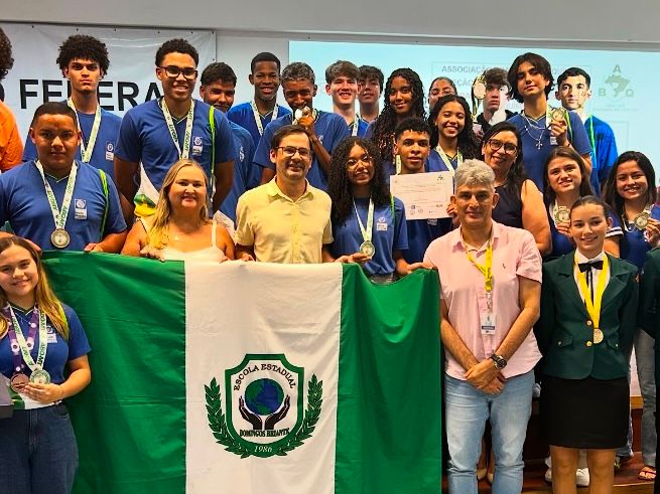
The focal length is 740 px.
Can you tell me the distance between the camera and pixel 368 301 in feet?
10.5

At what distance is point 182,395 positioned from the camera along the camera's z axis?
3012mm

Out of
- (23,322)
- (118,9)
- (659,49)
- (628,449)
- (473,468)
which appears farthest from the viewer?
(659,49)

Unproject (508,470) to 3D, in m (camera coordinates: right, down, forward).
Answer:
(0.78, 0.98, 3.17)

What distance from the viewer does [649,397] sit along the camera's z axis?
144 inches

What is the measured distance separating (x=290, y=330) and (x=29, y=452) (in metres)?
1.11

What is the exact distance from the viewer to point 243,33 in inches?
285

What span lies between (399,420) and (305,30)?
5.06 meters

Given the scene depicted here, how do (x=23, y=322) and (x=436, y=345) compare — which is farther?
(x=436, y=345)

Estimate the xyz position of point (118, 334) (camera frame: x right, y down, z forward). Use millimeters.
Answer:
(-856, 357, 2972)

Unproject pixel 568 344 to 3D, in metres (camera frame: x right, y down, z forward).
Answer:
(1.02, 0.42, 3.14)

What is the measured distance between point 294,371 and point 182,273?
2.05 feet

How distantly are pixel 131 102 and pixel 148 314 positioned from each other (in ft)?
14.2

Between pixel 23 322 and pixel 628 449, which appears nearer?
pixel 23 322

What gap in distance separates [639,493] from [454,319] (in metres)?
1.36

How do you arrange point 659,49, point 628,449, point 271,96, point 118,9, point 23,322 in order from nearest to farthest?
point 23,322
point 628,449
point 271,96
point 118,9
point 659,49

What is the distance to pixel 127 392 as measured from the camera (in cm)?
296

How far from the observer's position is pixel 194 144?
3767mm

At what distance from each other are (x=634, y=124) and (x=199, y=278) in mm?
6617

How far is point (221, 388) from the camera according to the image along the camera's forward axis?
3.03 m

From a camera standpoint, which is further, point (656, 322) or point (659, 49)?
point (659, 49)

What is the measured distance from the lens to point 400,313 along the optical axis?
127 inches

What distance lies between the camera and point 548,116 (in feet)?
13.1
